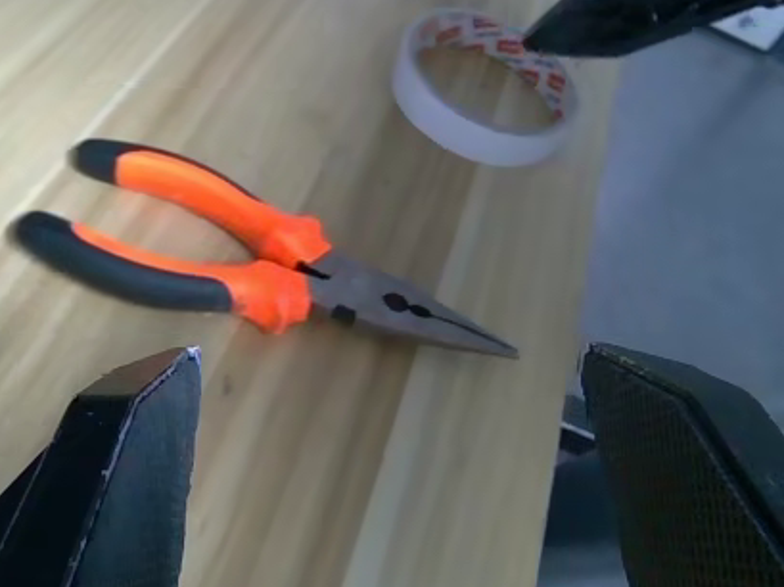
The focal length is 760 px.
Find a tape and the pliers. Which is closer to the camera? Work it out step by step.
Tape: at (480, 140), depth ≈ 32.1 cm
Pliers: at (299, 275), depth ≈ 24.6 cm
Depths: 24.6 < 32.1
Closer to the camera: pliers
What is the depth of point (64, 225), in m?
0.232
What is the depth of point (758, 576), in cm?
6.2
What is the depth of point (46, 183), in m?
0.267
